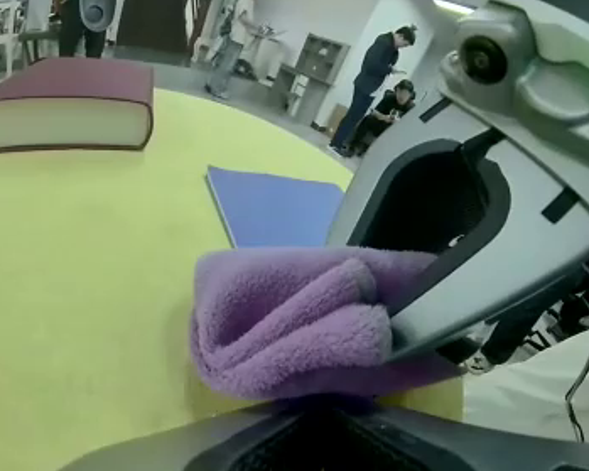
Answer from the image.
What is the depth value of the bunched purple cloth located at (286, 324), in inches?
3.8
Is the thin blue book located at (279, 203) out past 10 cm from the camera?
yes
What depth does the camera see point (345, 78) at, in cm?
375.1
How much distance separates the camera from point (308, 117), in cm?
413.2
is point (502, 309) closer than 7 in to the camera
yes
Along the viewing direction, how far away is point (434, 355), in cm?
10.1
